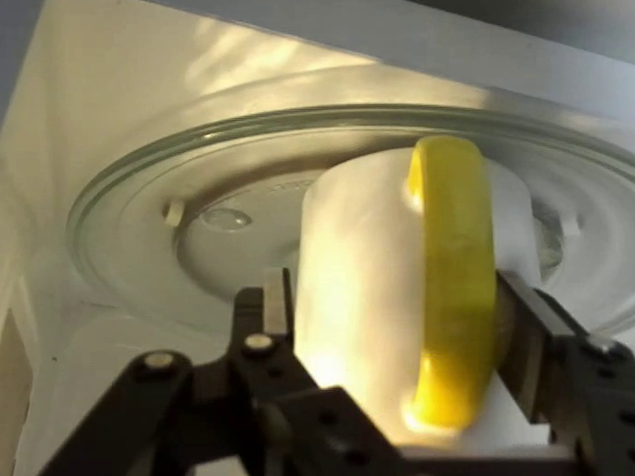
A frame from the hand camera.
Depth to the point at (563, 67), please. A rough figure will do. 20 centimetres
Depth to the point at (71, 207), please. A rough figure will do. 24 centimetres
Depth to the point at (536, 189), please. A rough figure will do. 23 centimetres
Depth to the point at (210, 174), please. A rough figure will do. 23 centimetres
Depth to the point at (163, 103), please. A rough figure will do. 20 centimetres
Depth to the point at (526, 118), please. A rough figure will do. 19 centimetres
